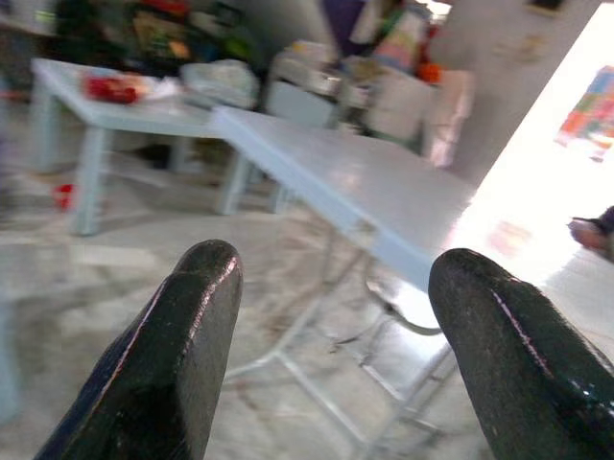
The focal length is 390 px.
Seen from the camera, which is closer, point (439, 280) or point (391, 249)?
point (439, 280)

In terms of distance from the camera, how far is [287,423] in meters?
1.05

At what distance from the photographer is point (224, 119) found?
29.54 inches

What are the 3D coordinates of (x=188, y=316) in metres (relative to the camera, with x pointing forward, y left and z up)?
(0.068, 0.021, -0.015)

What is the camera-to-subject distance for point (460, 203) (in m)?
0.92

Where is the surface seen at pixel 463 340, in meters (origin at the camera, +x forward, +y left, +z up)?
(0.087, -0.034, -0.025)

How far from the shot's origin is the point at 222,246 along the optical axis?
111 mm

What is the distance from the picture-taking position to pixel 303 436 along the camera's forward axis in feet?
3.42

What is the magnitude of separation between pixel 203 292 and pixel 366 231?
504 mm

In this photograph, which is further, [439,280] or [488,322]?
[439,280]

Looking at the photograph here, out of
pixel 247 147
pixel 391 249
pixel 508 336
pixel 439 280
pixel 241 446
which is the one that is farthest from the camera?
pixel 241 446

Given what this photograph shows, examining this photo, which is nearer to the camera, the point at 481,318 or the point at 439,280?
the point at 481,318

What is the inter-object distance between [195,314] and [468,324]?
0.06 meters

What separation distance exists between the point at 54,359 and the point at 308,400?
674 millimetres

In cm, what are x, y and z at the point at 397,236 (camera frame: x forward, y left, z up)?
(55.6, -12.4, -0.9)

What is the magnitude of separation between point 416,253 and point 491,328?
0.47m

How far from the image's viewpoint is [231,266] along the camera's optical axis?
10.1cm

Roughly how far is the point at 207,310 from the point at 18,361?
1113 mm

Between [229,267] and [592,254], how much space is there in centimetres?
123.0

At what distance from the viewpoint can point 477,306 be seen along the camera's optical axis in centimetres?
8.2

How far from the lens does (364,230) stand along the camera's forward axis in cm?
57.2

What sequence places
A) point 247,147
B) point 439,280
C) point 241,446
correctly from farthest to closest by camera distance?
point 241,446
point 247,147
point 439,280

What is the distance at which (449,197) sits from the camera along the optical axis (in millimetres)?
915
